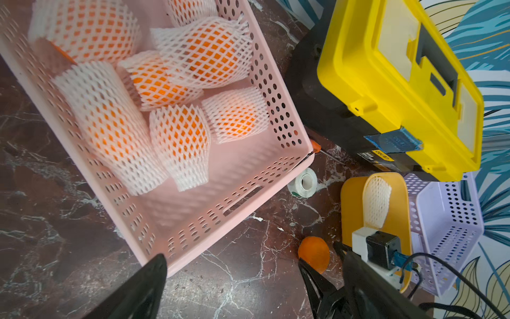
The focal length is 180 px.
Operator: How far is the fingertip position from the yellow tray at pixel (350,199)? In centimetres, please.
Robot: 35.1
